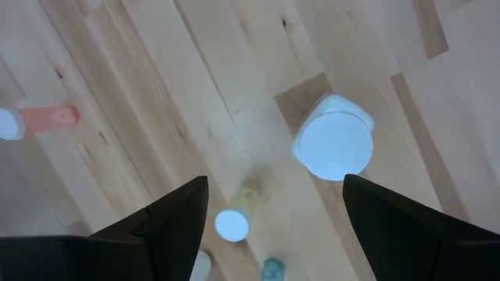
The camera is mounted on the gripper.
1. Would a move to the left bring the gripper in line with the white bottle at <332, 148>? (yes/no)
No
2. how far forward along the gripper's pointing direction is the white bottle at <332, 148> relative to the finger tips
No need to be exact.
32 mm
3. Seen from my wrist camera, is the white bottle at <332, 148> above or below my line, and how far? No need to be exact.
Up: 5 mm
